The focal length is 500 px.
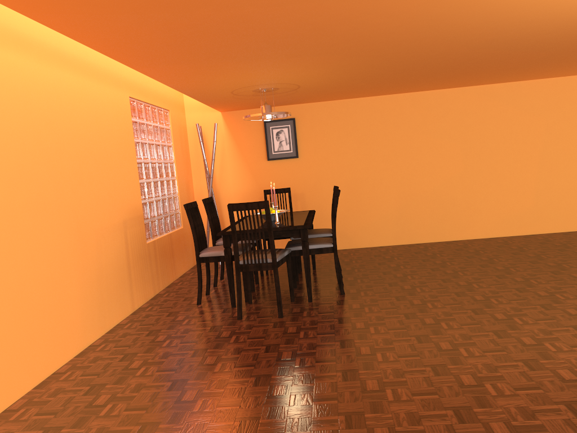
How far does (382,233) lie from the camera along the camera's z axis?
19.0 ft

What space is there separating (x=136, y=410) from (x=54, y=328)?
2.94 ft

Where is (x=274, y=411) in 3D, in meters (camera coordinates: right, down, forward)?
(-0.06, 0.81, 2.08)

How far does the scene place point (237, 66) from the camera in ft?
11.1

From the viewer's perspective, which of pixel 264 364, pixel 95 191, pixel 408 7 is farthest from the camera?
pixel 95 191

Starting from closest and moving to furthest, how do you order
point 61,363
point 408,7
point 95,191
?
point 408,7
point 61,363
point 95,191

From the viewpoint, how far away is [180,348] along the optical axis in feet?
9.73

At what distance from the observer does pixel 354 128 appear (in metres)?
5.70

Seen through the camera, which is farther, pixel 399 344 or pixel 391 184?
pixel 391 184

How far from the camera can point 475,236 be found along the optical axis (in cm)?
571

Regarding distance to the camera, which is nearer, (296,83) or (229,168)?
(296,83)

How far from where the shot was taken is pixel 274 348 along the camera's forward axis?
2.81m

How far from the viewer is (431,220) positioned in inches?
226

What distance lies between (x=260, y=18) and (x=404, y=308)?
2.04 m

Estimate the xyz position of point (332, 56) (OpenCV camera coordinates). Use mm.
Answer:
(297, -1073, 3355)

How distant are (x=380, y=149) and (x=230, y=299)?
2687 mm

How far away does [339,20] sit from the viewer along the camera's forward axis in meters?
2.52

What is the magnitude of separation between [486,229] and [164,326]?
3.89m

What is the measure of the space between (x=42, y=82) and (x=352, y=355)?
91.7 inches

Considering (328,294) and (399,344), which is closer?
(399,344)

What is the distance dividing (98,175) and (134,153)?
2.43 feet

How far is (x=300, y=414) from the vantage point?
6.67 ft

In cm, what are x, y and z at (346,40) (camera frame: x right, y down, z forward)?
(34, -104, 294)
